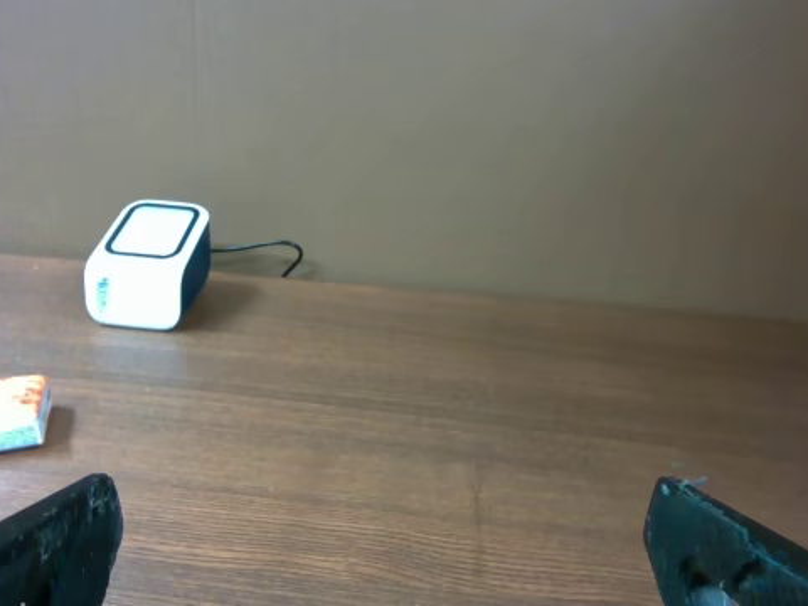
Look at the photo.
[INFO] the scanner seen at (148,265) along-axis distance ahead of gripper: 38.3 centimeters
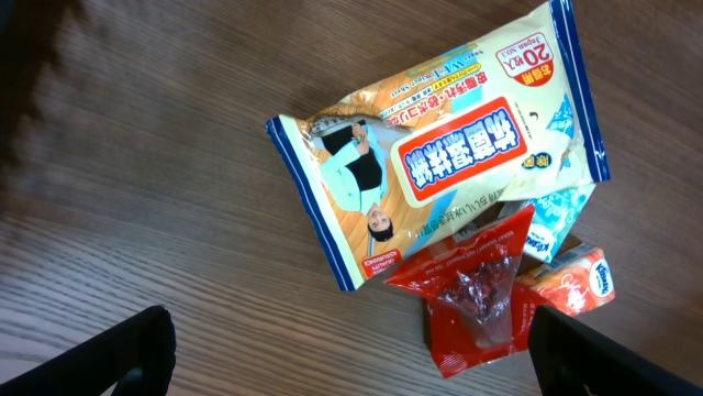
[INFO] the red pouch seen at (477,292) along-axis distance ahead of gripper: 11.8 centimeters
